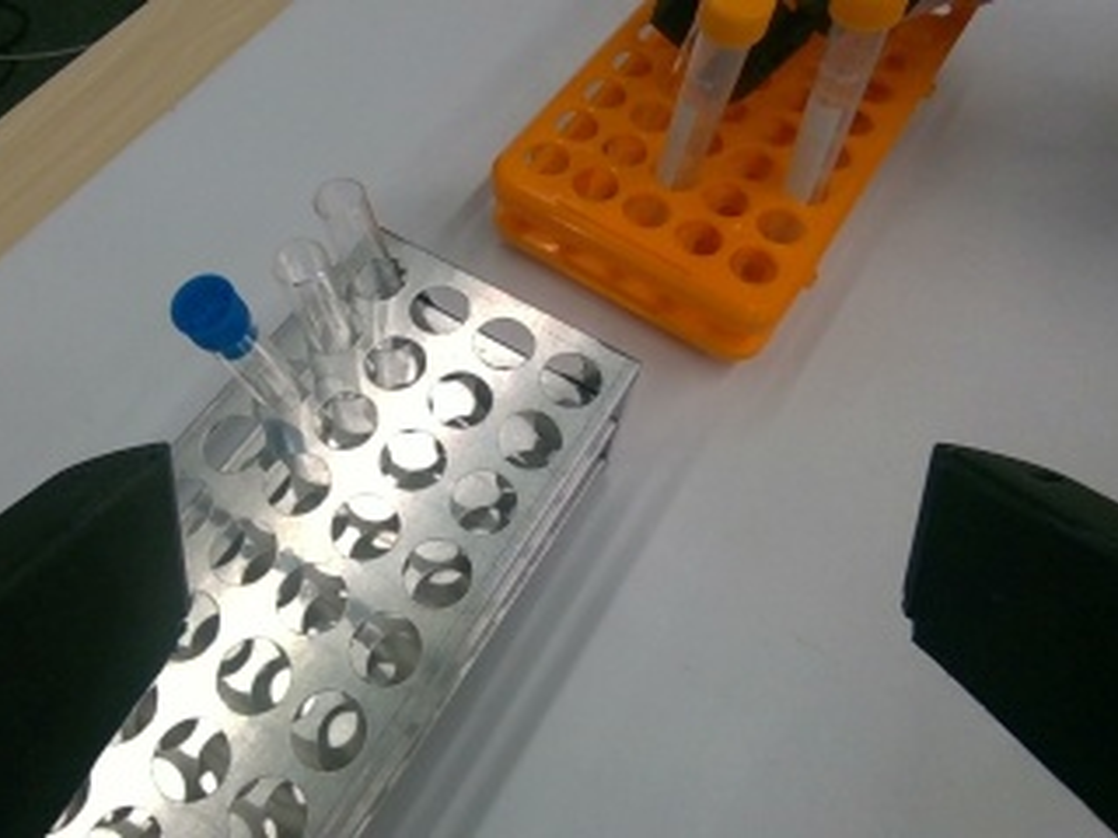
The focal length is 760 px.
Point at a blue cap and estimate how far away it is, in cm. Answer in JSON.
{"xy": [211, 312], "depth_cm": 17.9}
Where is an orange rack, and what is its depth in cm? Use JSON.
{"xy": [700, 253], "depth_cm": 29.3}
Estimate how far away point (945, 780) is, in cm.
24.2
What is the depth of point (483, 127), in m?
0.37
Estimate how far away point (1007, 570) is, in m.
0.08
